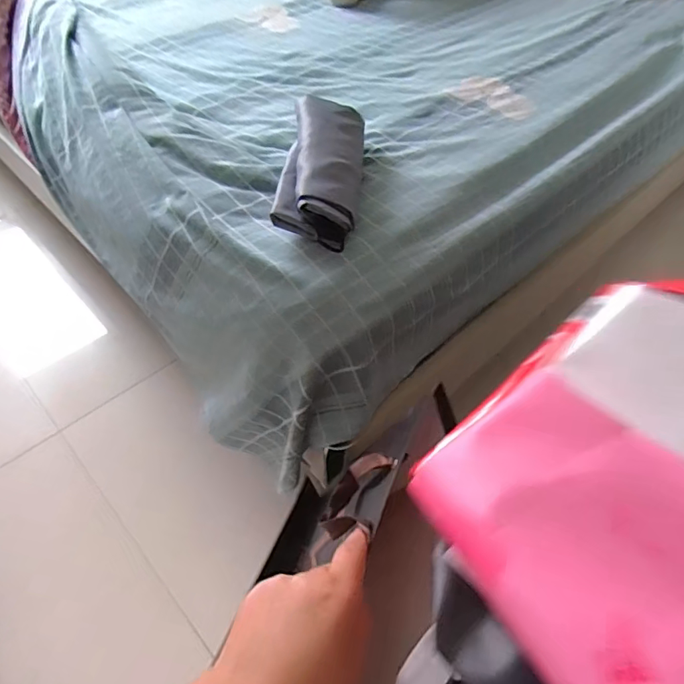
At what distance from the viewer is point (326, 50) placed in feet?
3.274

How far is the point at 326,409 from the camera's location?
2.106 feet

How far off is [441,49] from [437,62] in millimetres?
58

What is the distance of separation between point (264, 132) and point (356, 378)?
42.7 centimetres

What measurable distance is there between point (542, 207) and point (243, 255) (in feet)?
1.466

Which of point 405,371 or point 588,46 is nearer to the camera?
point 405,371

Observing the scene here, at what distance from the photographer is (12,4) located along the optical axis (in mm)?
968

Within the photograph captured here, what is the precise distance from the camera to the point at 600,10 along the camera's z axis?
1146 millimetres

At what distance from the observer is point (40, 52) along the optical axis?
2.843ft

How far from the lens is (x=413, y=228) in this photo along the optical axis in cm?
64.0

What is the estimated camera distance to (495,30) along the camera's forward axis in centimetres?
106.3

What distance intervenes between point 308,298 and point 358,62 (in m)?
0.628

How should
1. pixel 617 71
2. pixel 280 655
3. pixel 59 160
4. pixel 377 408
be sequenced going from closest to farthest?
1. pixel 280 655
2. pixel 377 408
3. pixel 59 160
4. pixel 617 71

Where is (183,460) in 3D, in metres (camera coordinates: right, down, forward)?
(-0.305, 0.230, 0.974)

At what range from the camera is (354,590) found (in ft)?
0.970

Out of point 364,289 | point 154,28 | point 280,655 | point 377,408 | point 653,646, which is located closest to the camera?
point 653,646

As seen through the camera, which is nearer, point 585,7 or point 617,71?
point 617,71

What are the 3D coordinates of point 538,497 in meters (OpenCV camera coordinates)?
(0.111, 0.088, 0.286)

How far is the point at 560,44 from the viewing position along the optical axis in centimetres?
102.2

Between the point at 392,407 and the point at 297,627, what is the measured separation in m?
0.437

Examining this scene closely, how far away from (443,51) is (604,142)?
371 millimetres

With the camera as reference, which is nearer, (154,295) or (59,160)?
(154,295)

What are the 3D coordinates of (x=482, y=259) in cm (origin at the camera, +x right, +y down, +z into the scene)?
(19.1, -11.2, 68.4)
